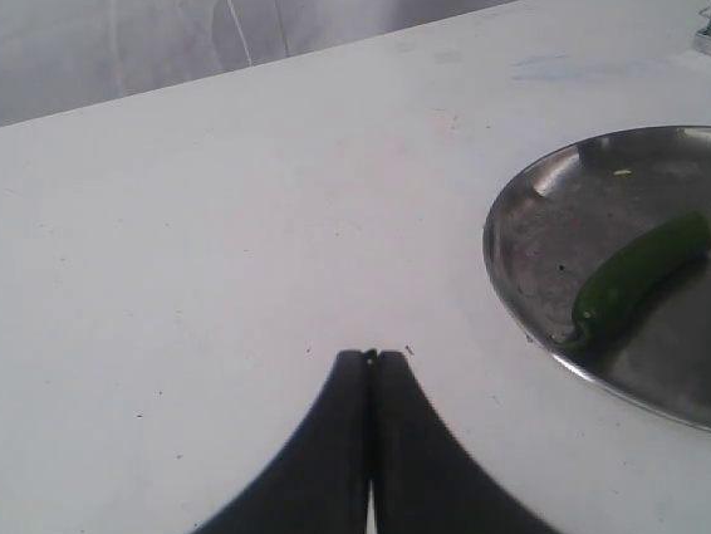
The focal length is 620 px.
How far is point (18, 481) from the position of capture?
0.298 m

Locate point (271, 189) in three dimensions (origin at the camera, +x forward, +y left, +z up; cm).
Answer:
(48.6, 6.6, 6.2)

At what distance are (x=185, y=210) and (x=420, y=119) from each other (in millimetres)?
221

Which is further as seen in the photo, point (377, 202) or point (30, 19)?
point (30, 19)

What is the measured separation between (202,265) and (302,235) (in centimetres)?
6.9

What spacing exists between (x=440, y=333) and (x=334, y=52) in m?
0.508

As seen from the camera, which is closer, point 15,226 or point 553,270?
point 553,270

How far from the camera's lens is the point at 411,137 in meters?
0.523

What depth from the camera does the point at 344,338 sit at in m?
0.340

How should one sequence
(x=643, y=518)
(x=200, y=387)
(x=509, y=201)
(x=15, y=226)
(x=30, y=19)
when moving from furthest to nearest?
(x=30, y=19), (x=15, y=226), (x=509, y=201), (x=200, y=387), (x=643, y=518)

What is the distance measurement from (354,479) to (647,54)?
0.633 meters

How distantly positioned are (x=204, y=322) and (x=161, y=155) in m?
0.255

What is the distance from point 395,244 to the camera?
402 millimetres

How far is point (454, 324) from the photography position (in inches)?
13.24

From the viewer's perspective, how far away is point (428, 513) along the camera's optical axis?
0.225 feet

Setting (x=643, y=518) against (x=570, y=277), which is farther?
(x=570, y=277)

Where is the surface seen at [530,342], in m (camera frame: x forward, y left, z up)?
(0.319, -0.090, -0.038)

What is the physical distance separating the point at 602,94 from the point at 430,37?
26.6 cm

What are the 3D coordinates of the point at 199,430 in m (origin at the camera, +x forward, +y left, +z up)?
(0.307, 0.076, -0.079)

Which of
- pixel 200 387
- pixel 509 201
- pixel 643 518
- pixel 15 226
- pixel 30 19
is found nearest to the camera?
pixel 643 518

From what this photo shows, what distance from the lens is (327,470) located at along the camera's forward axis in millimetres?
78

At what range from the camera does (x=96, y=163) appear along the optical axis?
0.571 meters

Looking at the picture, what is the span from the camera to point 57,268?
0.440 metres
